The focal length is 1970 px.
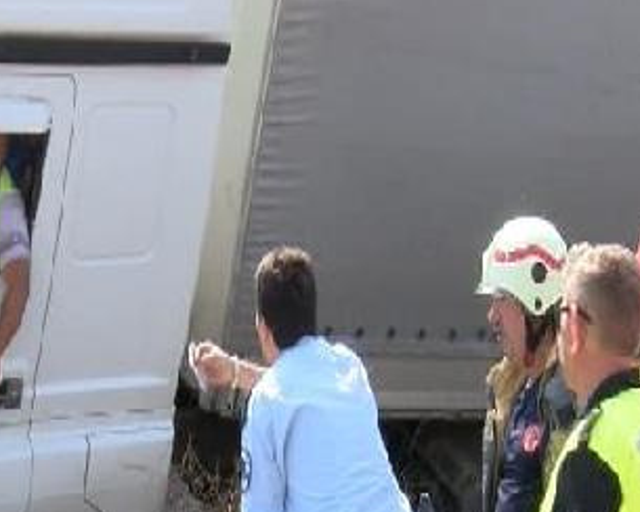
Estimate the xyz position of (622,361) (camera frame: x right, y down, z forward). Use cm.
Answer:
(59, 21, 392)

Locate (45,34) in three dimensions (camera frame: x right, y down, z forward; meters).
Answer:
(-0.81, -0.65, 5.82)

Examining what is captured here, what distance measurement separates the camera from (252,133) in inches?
273

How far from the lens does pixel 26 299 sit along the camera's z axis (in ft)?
19.2

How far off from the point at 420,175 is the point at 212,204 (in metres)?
0.80

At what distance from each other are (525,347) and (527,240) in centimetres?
27

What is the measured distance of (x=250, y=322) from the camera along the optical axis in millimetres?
7048

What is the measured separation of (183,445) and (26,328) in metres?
1.36

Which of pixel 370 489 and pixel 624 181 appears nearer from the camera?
pixel 370 489

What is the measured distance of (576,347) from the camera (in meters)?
3.92

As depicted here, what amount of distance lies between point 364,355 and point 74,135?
1911mm

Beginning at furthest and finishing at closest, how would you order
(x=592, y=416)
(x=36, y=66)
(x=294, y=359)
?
(x=36, y=66), (x=294, y=359), (x=592, y=416)

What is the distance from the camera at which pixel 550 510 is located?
392 cm

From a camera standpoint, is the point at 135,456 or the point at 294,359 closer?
the point at 294,359

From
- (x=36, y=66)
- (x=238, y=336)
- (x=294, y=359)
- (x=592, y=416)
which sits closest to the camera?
(x=592, y=416)

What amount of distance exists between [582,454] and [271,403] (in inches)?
35.8

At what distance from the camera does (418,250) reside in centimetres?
740

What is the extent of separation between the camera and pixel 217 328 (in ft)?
23.2

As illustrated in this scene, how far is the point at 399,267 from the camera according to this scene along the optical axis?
24.2 ft

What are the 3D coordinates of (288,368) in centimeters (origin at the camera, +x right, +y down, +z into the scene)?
(-7, 26, 457)

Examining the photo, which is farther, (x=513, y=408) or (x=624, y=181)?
(x=624, y=181)

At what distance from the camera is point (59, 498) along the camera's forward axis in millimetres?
6179

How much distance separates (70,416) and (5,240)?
0.68 metres
